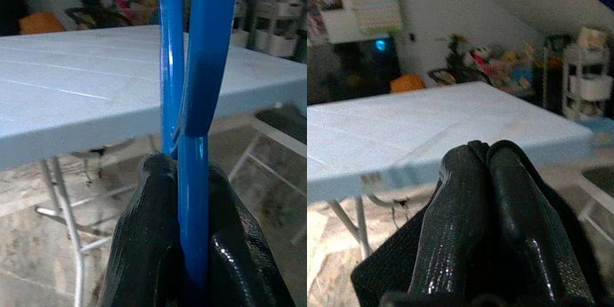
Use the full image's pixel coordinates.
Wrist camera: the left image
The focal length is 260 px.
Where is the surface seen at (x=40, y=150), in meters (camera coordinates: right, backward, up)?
(-0.123, -0.282, 0.003)

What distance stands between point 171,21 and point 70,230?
76.6cm

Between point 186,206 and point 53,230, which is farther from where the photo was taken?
point 53,230

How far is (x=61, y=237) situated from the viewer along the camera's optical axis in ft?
3.302

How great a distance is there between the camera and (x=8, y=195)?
3.884 feet

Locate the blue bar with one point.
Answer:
[195,173]

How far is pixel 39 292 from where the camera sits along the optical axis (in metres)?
0.853

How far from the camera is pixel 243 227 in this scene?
6.0 centimetres

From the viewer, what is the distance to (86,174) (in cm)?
129.7

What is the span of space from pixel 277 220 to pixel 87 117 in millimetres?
1038

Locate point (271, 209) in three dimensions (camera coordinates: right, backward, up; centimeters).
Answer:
(52.5, -112.4, -24.9)

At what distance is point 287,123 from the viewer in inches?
38.10

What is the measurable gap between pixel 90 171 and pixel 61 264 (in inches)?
19.64

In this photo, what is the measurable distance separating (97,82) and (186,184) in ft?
1.215

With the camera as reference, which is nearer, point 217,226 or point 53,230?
point 217,226

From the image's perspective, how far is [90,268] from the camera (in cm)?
91.9

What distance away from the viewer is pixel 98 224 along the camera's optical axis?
105.2 cm

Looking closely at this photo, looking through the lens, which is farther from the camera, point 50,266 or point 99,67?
point 50,266
